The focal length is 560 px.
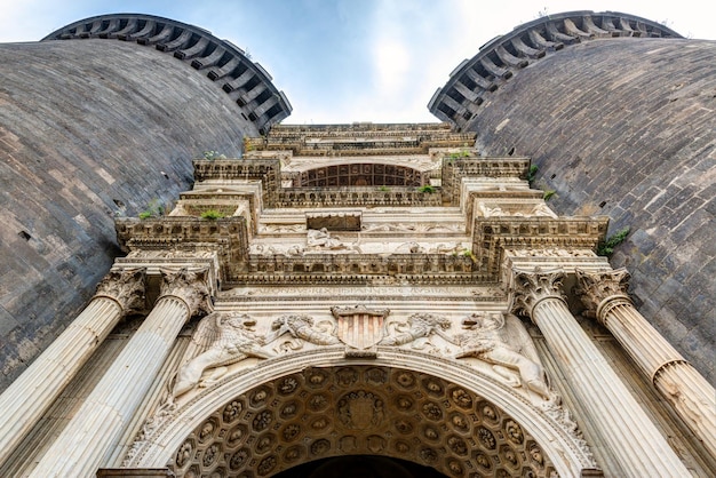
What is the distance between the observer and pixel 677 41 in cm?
2191

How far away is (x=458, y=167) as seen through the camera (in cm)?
1762

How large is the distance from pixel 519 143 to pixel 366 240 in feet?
32.1

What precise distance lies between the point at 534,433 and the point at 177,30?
31105mm

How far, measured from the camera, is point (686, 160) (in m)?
12.9

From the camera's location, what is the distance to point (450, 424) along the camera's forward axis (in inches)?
378

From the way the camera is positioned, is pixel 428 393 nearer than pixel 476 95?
Yes

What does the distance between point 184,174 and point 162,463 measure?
43.6ft

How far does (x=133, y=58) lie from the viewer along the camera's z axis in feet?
79.6

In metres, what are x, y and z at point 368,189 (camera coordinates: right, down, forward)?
(0.35, -1.61, 18.09)

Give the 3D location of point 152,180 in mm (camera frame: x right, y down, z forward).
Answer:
(-6157, -1766, 16719)

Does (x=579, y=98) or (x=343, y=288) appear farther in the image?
(x=579, y=98)

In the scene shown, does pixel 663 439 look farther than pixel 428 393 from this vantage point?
No

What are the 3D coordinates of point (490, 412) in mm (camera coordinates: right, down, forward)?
(2118, 2778, 8938)

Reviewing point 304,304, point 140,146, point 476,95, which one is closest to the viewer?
point 304,304

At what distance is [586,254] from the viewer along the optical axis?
37.8ft

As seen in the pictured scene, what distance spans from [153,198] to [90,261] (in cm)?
457

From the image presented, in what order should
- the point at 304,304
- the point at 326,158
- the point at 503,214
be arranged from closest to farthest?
1. the point at 304,304
2. the point at 503,214
3. the point at 326,158

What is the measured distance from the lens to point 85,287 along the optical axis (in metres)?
11.3

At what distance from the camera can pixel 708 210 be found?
1128 centimetres

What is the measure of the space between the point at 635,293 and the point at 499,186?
5785mm

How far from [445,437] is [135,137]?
1341cm

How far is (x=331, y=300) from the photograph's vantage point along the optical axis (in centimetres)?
1151
